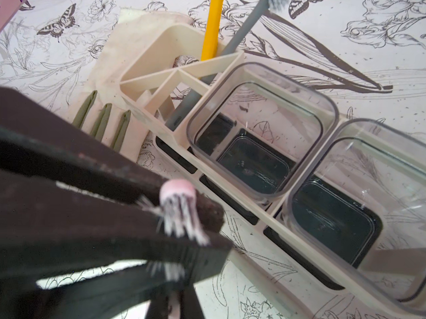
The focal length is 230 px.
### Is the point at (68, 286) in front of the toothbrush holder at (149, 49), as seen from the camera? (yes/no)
Yes.

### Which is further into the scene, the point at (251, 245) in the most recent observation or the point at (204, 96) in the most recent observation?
That would be the point at (251, 245) in the most recent observation.

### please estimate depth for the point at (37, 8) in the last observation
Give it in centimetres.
Close to 41 centimeters.

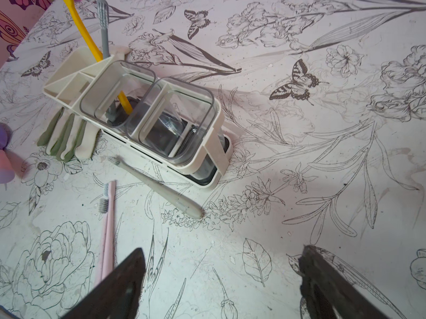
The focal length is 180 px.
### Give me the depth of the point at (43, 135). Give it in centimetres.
Its depth is about 35 centimeters.

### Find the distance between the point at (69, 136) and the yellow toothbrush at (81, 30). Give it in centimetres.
About 20 centimeters.

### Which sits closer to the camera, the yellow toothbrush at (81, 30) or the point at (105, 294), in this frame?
Should be the point at (105, 294).

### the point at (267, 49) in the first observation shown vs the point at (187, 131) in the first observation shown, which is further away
Looks like the point at (267, 49) in the first observation shown.

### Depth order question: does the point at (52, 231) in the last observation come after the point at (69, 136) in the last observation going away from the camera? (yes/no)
No.

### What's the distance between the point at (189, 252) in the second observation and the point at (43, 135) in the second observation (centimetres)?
They're about 34 centimeters apart.

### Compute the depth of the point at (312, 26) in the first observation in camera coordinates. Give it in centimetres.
32 centimeters from the camera.

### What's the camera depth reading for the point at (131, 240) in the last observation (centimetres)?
That's 26 centimeters.

